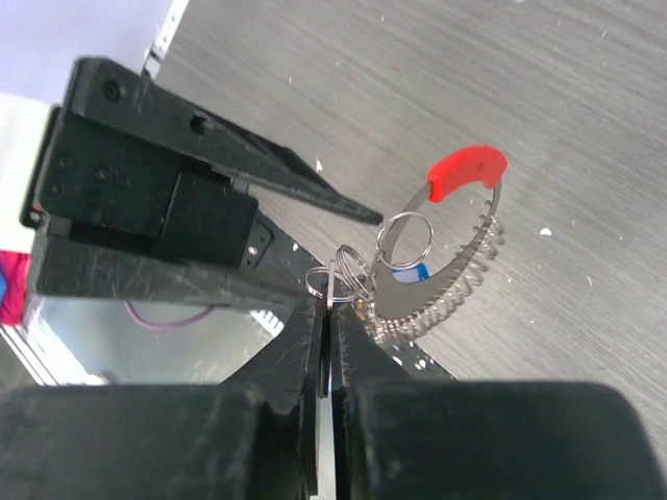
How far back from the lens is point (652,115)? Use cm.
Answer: 42.0 cm
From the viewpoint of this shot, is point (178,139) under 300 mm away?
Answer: yes
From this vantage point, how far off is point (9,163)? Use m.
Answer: 0.165 m
